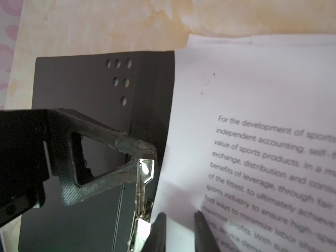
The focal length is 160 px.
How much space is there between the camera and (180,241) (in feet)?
0.31

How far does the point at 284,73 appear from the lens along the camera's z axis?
73 mm

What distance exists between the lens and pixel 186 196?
96 millimetres

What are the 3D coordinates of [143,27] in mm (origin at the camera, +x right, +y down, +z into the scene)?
(-20, -74, 133)

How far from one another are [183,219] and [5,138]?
10.9 cm

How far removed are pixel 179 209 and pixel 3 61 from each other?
0.54 metres

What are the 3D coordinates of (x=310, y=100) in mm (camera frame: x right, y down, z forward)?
(63, -10, 66)

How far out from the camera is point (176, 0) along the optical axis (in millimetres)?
115

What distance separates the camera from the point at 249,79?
81mm

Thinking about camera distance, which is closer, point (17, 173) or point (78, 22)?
point (17, 173)

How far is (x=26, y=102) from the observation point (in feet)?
0.96

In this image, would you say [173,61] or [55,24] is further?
[55,24]

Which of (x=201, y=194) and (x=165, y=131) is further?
(x=165, y=131)

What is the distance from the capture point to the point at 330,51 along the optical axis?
0.211 feet

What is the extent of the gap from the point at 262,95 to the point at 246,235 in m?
0.07

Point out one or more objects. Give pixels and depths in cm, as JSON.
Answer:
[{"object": "metal clip", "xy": [143, 185], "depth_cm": 11.2}]

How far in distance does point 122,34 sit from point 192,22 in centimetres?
7.2

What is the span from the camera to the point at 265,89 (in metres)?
0.08
